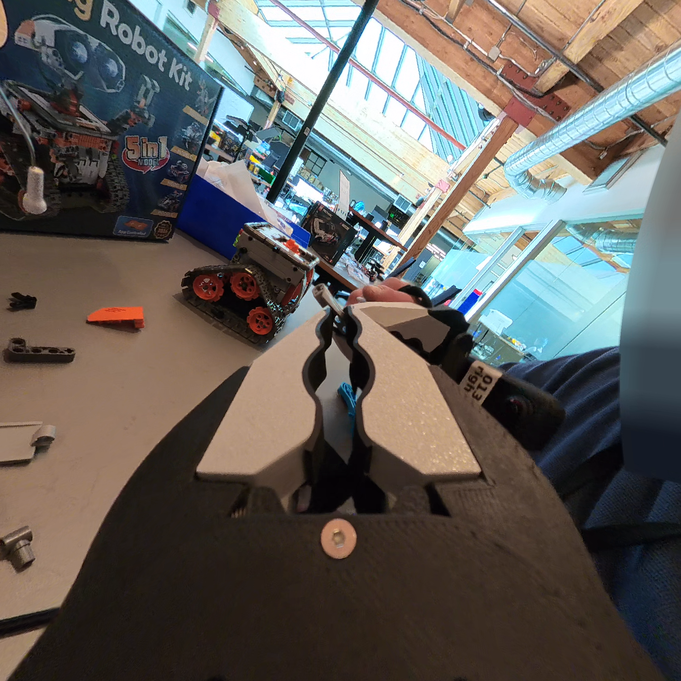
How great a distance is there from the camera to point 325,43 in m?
4.876

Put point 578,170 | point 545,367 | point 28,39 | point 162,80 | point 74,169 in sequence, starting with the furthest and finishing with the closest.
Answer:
point 578,170 > point 545,367 > point 162,80 > point 74,169 > point 28,39

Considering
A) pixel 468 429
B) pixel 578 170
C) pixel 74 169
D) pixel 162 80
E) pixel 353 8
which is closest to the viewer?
pixel 468 429

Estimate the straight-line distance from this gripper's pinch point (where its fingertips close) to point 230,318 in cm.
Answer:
25.8

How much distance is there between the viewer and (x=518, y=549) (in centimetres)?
5.1

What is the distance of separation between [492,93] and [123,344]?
4.749 m

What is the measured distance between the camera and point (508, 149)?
4207 mm

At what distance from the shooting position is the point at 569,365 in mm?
357

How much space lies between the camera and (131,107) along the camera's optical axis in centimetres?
29.4

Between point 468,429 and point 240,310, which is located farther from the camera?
point 240,310

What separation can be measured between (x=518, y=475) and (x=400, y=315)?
12.5 cm

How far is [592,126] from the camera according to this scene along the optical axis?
92.21 inches

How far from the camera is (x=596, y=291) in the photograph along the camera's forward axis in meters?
3.321

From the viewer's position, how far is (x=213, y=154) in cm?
251.7

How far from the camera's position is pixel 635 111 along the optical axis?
78.33 inches

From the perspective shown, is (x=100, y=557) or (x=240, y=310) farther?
(x=240, y=310)

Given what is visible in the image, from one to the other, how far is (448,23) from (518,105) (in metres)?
1.176

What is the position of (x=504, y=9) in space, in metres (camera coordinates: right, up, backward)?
(1.442, 2.907, -2.511)

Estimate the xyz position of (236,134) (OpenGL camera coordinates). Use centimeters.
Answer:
(-100.9, 199.5, -276.9)

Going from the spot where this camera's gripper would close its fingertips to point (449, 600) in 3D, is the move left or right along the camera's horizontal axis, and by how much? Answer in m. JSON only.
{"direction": "right", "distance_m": 0.016}

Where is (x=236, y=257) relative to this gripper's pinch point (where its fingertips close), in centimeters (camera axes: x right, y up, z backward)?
(-13.3, 9.0, -21.2)

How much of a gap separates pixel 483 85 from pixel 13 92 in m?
4.672

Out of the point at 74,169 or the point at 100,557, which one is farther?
the point at 74,169

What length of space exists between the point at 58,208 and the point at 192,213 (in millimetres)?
233

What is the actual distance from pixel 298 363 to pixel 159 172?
40.8 centimetres

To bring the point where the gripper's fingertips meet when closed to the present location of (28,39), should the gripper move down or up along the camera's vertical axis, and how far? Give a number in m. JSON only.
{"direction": "up", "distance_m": 0.207}

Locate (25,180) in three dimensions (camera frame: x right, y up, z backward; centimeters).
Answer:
(-28.2, 14.4, -25.5)
